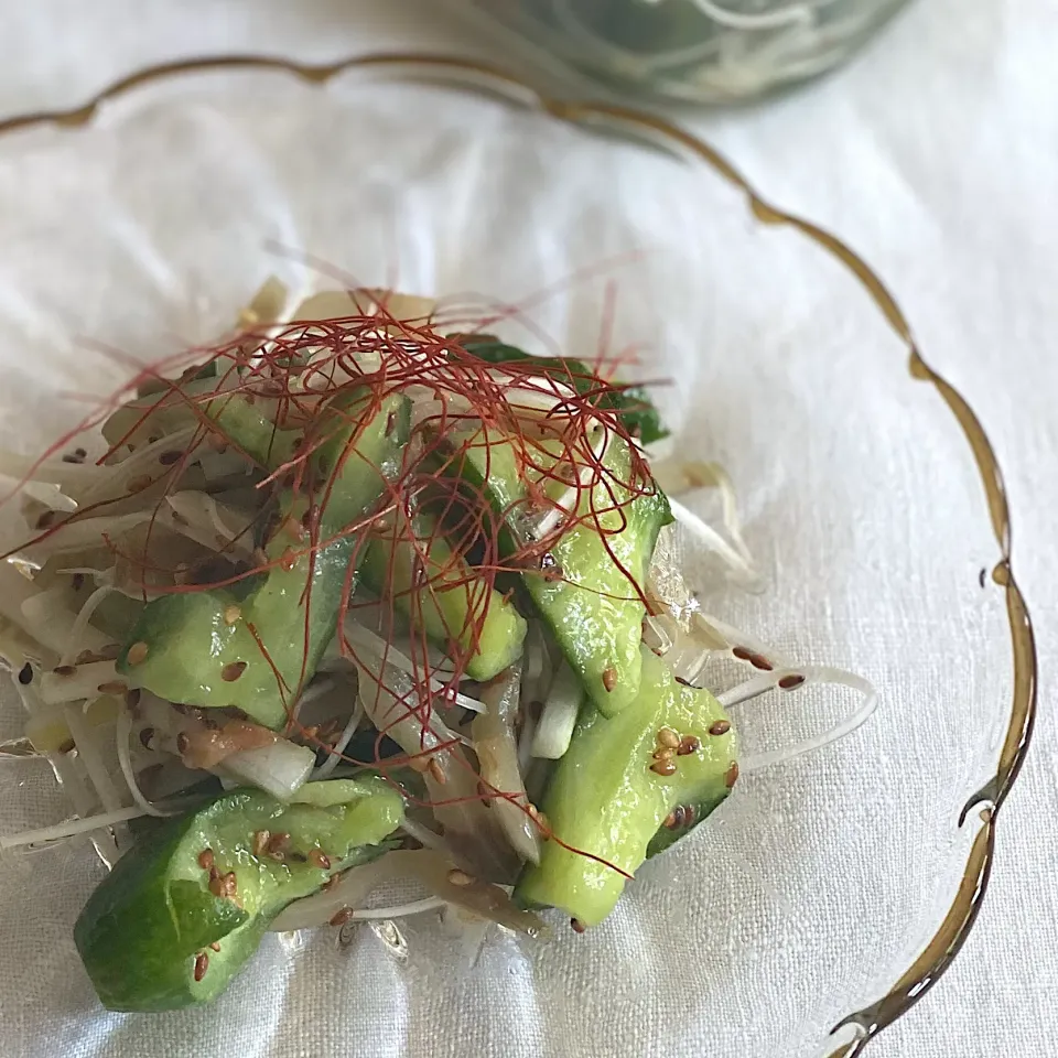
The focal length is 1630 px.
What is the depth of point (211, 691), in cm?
19.1
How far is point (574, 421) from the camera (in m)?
0.21
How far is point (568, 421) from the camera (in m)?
0.21
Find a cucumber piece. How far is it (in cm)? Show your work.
Position in the image: (283, 596)
Edges: (187, 702), (409, 408)
Size in pixels = √((409 − 187)² + (702 − 408)²) = 368 px
Real size ≈ 4.4 cm
Depth = focal length × real size ÷ size in pixels = 1630 × 4.4 ÷ 368 = 19.5 cm
